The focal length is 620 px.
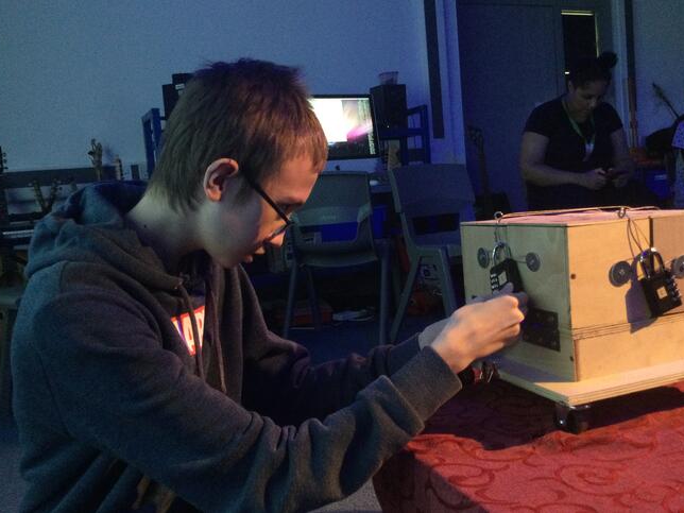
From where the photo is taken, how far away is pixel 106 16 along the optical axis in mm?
3881

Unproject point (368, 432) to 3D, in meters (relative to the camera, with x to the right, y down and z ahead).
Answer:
(0.03, 0.18, 0.64)

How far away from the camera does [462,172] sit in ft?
10.2

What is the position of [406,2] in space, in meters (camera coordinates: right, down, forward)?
(0.46, -1.81, 4.43)

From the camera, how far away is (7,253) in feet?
10.2

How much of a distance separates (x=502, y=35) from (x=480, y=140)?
85cm

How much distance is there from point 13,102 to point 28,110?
0.30 ft

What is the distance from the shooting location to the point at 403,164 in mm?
4039

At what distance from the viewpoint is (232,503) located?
610mm

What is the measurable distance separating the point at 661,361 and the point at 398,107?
134 inches

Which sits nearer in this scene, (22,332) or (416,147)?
(22,332)

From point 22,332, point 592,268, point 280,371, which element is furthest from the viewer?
point 280,371

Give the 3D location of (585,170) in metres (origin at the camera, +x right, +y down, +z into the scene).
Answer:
(1.01, -0.36, 2.56)

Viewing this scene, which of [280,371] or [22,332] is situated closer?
[22,332]

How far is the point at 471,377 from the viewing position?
0.94m

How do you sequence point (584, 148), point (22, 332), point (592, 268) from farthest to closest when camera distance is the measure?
point (584, 148) → point (592, 268) → point (22, 332)

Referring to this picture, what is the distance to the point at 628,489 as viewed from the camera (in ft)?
1.94

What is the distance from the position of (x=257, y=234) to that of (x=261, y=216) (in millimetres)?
28

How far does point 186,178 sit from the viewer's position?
2.46 ft

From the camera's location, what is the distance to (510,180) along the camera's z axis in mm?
4801

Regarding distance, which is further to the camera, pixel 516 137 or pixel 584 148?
pixel 516 137

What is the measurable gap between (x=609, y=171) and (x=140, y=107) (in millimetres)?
2854

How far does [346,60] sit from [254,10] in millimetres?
698
